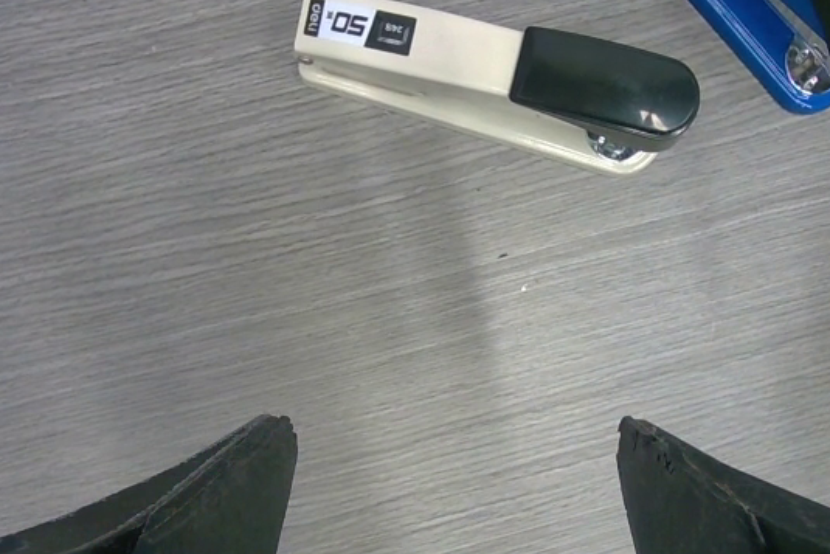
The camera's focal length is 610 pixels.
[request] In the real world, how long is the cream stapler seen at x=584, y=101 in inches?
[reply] It measures roughly 5.5 inches.
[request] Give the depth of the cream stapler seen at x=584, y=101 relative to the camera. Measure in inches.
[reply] The camera is 8.1 inches from the cream stapler seen at x=584, y=101.
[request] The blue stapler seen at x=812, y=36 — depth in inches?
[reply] The depth is 8.8 inches.
